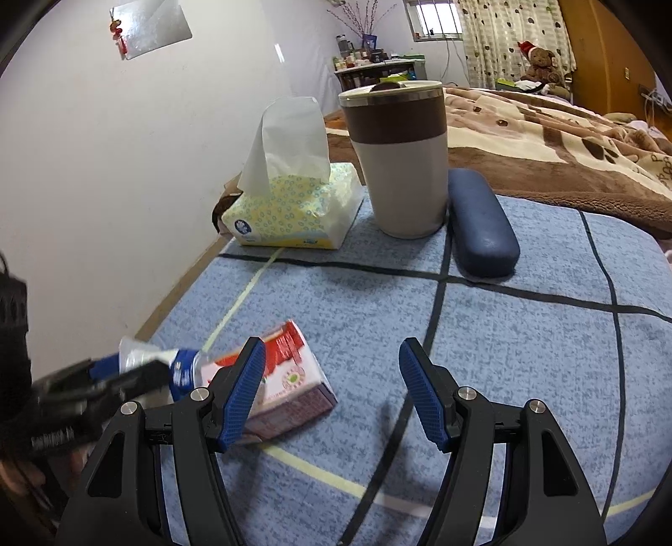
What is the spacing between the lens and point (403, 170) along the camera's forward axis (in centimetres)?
18.9

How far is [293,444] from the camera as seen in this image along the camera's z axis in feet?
0.437

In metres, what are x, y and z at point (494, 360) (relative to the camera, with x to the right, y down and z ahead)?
(0.103, 0.051, 0.132)

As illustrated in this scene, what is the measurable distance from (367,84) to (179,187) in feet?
5.796

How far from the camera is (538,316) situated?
138 mm

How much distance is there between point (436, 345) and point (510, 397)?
6.1cm

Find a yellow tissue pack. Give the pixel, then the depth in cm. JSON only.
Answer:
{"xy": [290, 206], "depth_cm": 23.6}

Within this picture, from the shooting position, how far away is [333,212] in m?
0.235

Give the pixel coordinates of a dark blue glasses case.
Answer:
(481,223)

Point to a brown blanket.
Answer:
(546, 139)

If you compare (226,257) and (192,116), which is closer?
(226,257)

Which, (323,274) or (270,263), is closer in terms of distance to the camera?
(323,274)

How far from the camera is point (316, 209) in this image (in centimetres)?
22.8

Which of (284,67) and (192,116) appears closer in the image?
(192,116)

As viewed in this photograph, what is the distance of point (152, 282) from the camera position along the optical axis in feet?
3.041

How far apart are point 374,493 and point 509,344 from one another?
12.2 centimetres

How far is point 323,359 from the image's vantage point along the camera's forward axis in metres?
0.170

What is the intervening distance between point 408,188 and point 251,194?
15.9cm

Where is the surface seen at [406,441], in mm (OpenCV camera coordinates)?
(43, 90, 118)

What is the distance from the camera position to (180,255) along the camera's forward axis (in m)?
1.034
